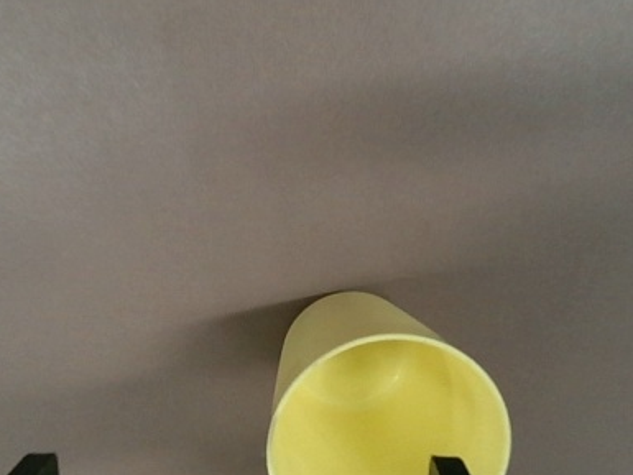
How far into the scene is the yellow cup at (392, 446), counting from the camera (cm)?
about 25.0 cm
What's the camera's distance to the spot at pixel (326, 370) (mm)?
about 275 mm
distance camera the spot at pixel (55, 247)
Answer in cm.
about 25.4 cm
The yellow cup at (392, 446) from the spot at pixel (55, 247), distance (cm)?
about 15.7 cm
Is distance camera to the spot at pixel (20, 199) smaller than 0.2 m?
no
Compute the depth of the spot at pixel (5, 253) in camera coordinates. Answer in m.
about 0.252 m
